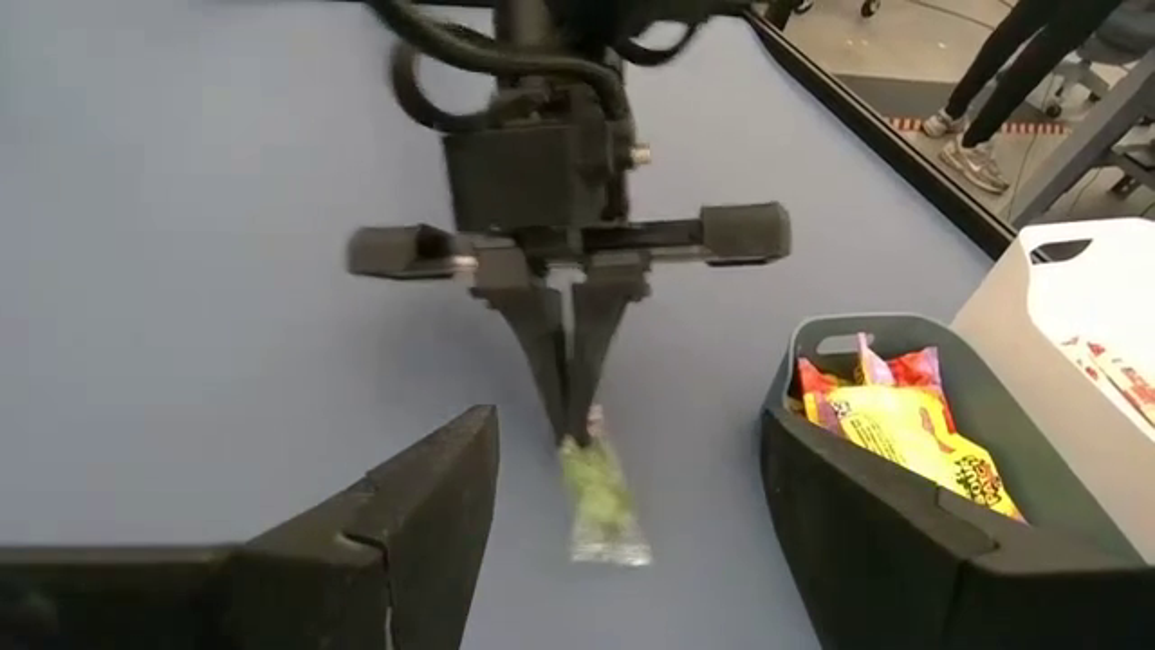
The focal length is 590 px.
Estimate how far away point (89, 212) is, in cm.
30.2
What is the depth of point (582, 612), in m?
0.222
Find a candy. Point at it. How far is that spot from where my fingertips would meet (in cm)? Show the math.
Where the fingertips would meet: pixel (639, 427), depth ≈ 10.9 cm
Candy: pixel (600, 497), depth ≈ 24.7 cm
Ahead = object depth - fingertip depth = 24.7 - 10.9 = 13.8 cm
Right of the fingertips ≈ -0.3 cm
Down from the fingertips ≈ 5.3 cm
Distance = sqrt(ahead^2 + right^2 + down^2) = sqrt(13.8^2 + (-0.3)^2 + 5.3^2) = 14.8 cm
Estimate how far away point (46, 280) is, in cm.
27.0
